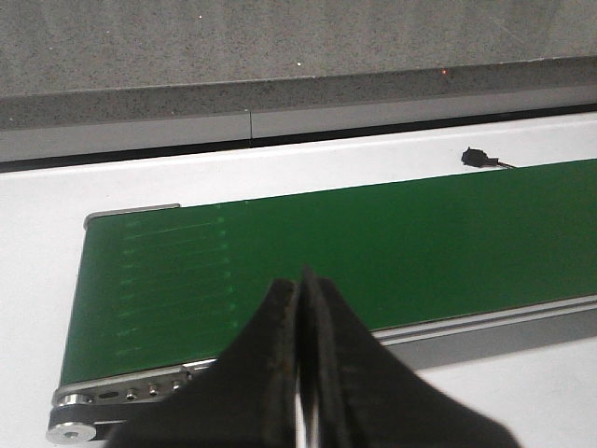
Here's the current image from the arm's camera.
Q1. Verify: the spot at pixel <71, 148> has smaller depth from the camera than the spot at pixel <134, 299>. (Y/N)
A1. N

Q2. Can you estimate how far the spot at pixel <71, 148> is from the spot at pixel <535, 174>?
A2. 50.9 cm

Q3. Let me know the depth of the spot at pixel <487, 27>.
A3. 64.3 cm

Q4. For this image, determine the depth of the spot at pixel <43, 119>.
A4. 50.3 cm

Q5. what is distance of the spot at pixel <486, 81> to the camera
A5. 58.3 cm

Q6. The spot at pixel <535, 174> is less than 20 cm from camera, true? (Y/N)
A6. N

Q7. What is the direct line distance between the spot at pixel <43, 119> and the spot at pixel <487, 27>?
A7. 57.9 cm

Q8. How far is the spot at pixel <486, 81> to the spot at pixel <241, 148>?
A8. 32.3 cm

